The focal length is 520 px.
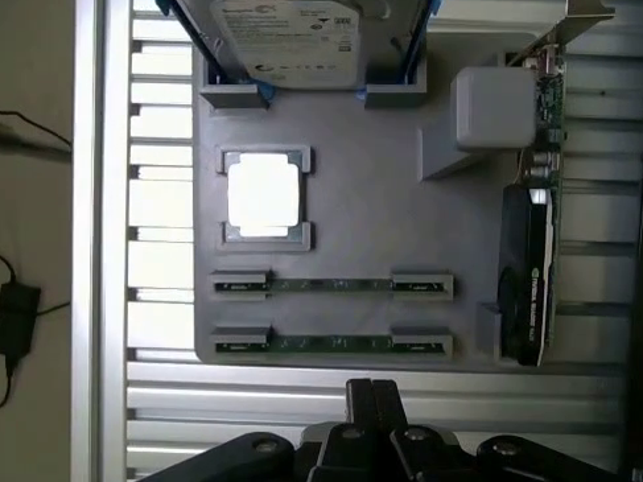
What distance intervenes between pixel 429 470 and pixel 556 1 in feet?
1.08

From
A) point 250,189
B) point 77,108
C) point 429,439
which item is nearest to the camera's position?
point 429,439

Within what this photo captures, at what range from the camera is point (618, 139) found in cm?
32.6

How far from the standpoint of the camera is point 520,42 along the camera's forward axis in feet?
1.05

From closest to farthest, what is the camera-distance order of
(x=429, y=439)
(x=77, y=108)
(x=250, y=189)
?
(x=429, y=439) → (x=250, y=189) → (x=77, y=108)

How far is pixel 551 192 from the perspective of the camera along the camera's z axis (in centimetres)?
24.8

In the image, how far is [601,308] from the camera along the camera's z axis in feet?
1.08

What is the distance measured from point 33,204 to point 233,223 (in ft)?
3.56

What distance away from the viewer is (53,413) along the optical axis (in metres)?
1.23

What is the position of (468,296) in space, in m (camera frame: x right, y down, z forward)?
(0.092, 0.035, 0.322)

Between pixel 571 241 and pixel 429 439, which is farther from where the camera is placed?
pixel 571 241

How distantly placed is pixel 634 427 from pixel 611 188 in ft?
0.49

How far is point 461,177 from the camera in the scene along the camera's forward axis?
1.053 ft

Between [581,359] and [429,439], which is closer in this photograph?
[429,439]

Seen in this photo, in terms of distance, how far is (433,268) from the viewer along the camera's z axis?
0.32 m

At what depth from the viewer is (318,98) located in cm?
32.3

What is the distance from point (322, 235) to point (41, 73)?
1.16 metres

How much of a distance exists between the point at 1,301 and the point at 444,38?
1.23 metres

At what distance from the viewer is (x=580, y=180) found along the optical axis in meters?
0.33

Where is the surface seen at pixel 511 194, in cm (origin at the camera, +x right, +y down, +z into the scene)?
(10.2, -2.5, 27.7)

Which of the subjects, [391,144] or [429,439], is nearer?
[429,439]

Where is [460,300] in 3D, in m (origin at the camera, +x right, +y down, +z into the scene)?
(0.087, 0.037, 0.322)

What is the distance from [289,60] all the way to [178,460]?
0.26m
